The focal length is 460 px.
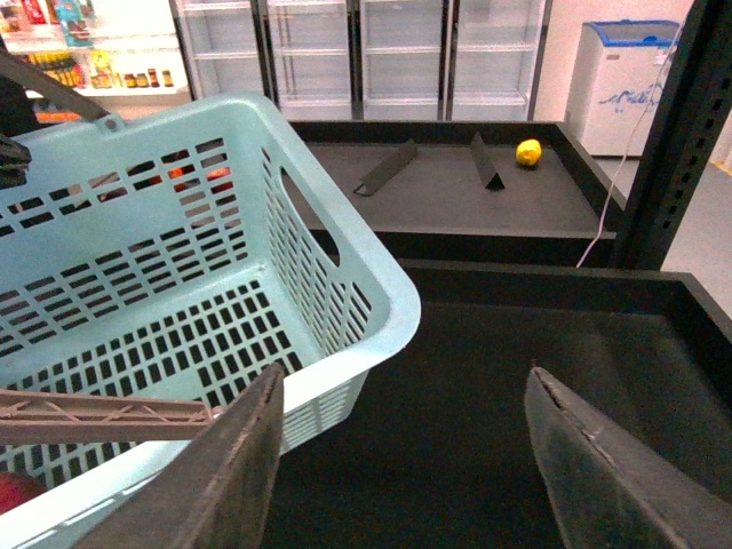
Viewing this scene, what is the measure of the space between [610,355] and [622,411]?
0.103 meters

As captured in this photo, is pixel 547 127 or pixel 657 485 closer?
pixel 657 485

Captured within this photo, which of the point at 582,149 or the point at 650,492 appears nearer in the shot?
the point at 650,492

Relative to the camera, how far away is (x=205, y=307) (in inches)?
19.39

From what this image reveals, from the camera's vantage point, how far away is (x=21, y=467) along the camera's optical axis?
385 millimetres

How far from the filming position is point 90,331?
45.5 cm

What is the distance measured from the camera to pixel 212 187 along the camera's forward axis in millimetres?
433

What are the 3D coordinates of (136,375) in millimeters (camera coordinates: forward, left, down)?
(437, 222, 92)

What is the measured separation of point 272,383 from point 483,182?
41.10 inches

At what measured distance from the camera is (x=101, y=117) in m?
0.358

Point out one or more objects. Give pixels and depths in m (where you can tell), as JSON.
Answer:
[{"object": "yellow fruit", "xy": [526, 152], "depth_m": 1.110}, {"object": "apple", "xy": [14, 493]}, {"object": "handle", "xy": [104, 418]}, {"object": "black upright post", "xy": [681, 127], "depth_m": 0.603}]

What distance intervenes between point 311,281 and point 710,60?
56.7 cm

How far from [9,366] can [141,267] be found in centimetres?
15.2

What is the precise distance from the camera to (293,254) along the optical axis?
41.0cm

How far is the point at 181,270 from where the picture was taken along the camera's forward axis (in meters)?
0.478

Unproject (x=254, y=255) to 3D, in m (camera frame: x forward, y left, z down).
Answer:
(0.512, 0.126, -0.027)

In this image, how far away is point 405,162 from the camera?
113.6 centimetres
